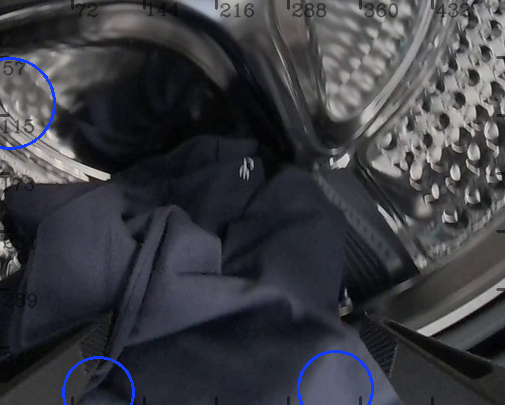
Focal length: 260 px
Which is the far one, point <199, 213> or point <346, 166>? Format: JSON {"result": "point <346, 166>"}
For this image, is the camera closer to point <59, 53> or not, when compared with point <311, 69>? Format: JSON {"result": true}
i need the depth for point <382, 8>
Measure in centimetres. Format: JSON {"result_cm": 21.3}
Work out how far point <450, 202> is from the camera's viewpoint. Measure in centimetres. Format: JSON {"result_cm": 21.2}
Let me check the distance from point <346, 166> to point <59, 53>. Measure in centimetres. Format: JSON {"result_cm": 32.4}
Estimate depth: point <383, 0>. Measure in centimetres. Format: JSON {"result_cm": 20.6}
